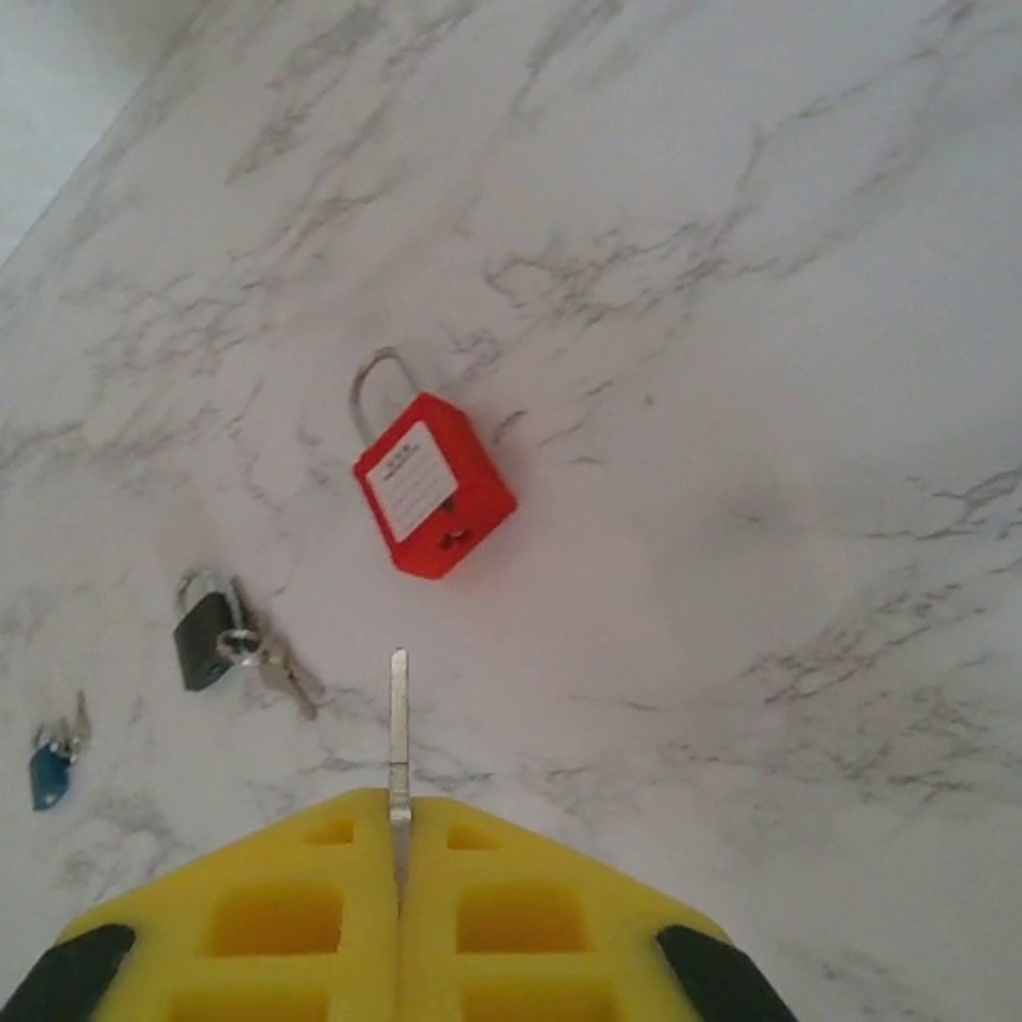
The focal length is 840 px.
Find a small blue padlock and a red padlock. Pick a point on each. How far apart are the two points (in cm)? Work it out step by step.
Small blue padlock: pixel (60, 744), depth ≈ 41.8 cm
Red padlock: pixel (433, 488), depth ≈ 25.3 cm
Offset across the image ≈ 21.6 cm
Depth offset = 41.8 - 25.3 = 16.5 cm
Total distance = √(offset across the image² + depth offset²) = √(21.6² + 16.5²) = 27.2 cm
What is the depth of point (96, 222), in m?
0.57
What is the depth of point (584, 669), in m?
0.23
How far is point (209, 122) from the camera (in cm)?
47.7
